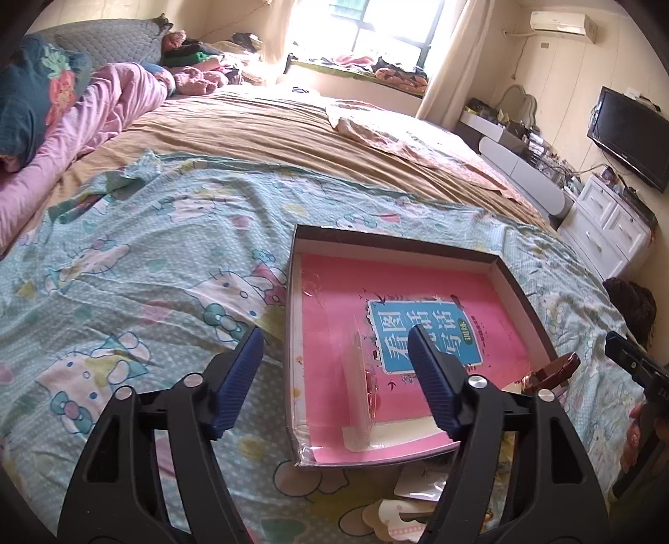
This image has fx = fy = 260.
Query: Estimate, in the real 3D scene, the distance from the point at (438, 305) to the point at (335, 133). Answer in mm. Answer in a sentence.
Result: The point at (438, 305) and the point at (335, 133) sit about 630 millimetres from each other.
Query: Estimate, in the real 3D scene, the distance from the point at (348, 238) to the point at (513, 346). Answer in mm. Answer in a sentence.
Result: The point at (348, 238) and the point at (513, 346) sit about 247 millimetres from each other.
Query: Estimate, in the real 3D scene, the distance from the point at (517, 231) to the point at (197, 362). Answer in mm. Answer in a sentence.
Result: The point at (517, 231) and the point at (197, 362) sit about 705 millimetres from each other.
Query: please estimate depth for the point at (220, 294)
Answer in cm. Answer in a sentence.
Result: From the lens, the point at (220, 294) is about 21.9 centimetres away.
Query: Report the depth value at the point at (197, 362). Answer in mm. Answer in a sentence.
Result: The estimated depth of the point at (197, 362) from the camera is 169 millimetres.
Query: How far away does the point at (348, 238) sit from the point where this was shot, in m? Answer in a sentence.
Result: From the viewpoint of this photo, the point at (348, 238) is 0.286 metres away.
